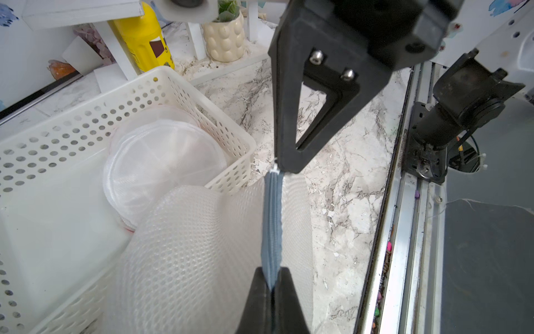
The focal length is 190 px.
Operator: Find the gripper displacement, left-right and up-down in the camera view, that aligns it with the yellow bottle.
Robot: Left 9.3 in and up 5.8 in.
Operator: What direction, left or right, puts the gripper in line with the white perforated basket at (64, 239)?
Robot: Left.
Operator: Along the gripper's pointing direction, how far is the fingertip plane from the white perforated basket?
Robot: ~5.2 in.
